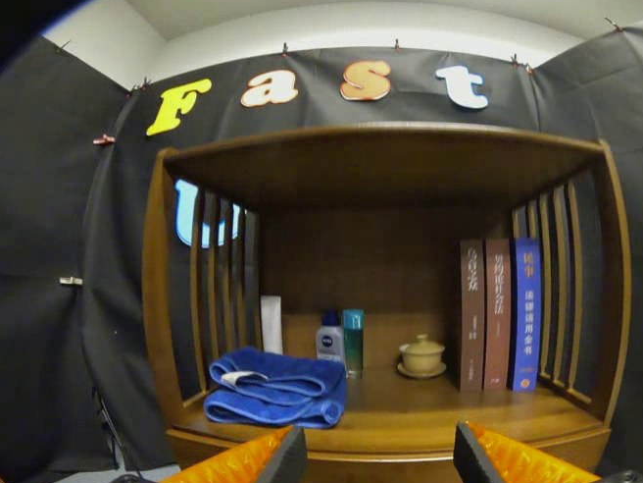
In camera coordinates, the folded blue towel near (275, 388) has a depth of 14.4 inches.
The lidded cup near (421, 355) sits 19.3 inches from the camera.
The Euclidean distance from the folded blue towel near (275, 388) to the point at (533, 236) measures 19.6 inches.
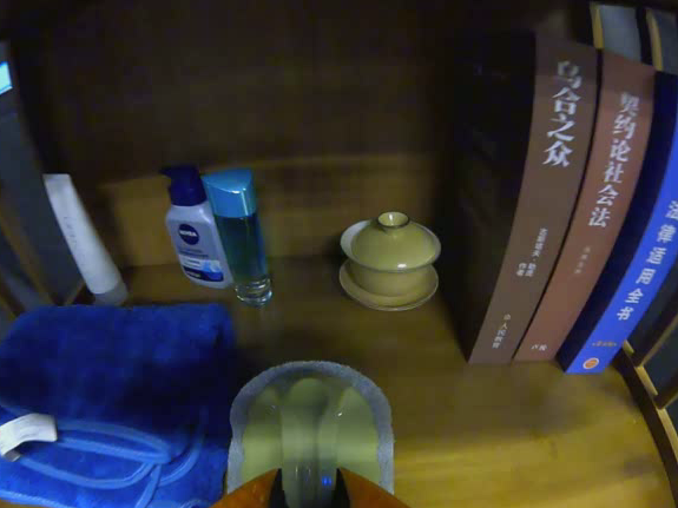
In camera coordinates, the worktop near (527, 443) has a depth of 8.3 inches.
The point at (210, 211) sits 12.5 inches from the camera.
The Euclidean distance from the point at (56, 218) to the worktop near (527, 443) measures 18.3 inches.
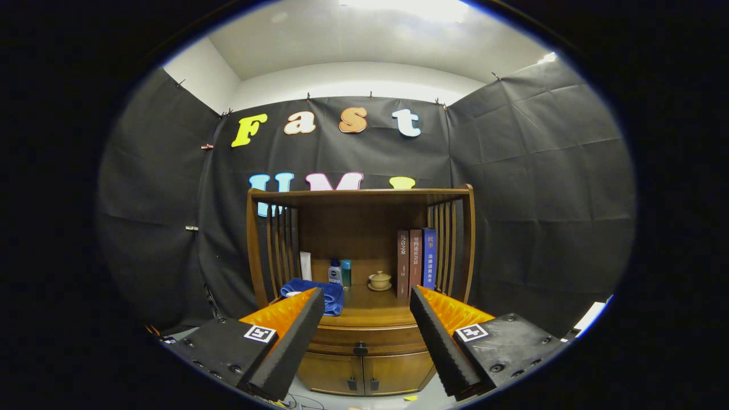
In camera coordinates, the folded blue towel near (334, 306) has a depth of 18.1 inches.
The teal container near (346, 273) sits 25.9 inches from the camera.
The Euclidean distance from the small dark knob near (360, 348) to the saucer near (380, 288) measures 11.0 inches.
